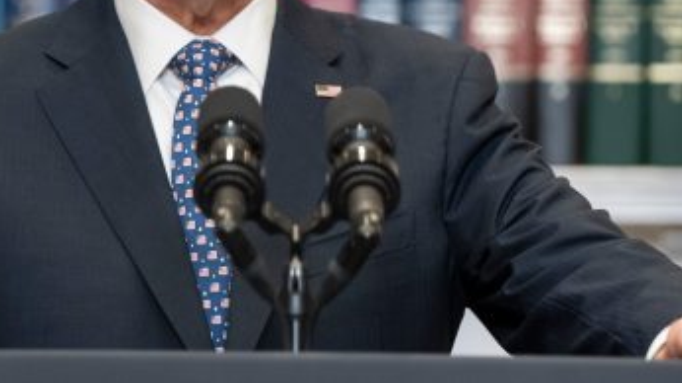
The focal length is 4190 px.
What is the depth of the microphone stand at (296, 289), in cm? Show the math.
Edge pixels: (215, 228), (382, 227)
Physical size across the view ≈ 13.8 cm
Size in the image = √((382 − 215)² + (228 − 227)²) = 167 px
Distance = focal length × physical size ÷ size in the image = 4190 × 13.8 ÷ 167 = 346.2 cm
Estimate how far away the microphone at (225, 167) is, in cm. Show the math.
Edge pixels: (228, 86), (228, 230)
Physical size across the view ≈ 11.7 cm
Size in the image = 230 − 86 = 144 px
Distance = focal length × physical size ÷ size in the image = 4190 × 11.7 ÷ 144 = 340.4 cm
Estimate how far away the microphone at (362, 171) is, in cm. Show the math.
Edge pixels: (361, 86), (365, 237)
Physical size across the view ≈ 12.3 cm
Size in the image = √((365 − 361)² + (237 − 86)²) = 151 px
Distance = focal length × physical size ÷ size in the image = 4190 × 12.3 ÷ 151 = 341.3 cm
